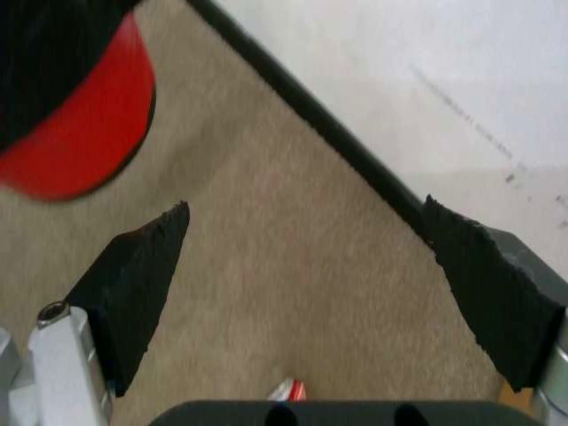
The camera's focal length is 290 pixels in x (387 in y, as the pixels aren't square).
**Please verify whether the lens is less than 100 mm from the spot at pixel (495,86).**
no

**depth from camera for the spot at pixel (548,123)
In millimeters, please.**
290

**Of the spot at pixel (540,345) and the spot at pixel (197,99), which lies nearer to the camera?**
spot at pixel (540,345)

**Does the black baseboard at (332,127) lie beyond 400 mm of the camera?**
yes

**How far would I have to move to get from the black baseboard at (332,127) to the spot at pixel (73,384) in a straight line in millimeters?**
515

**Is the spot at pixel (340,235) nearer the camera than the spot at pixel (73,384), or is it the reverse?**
spot at pixel (73,384)

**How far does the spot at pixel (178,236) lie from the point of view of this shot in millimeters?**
113

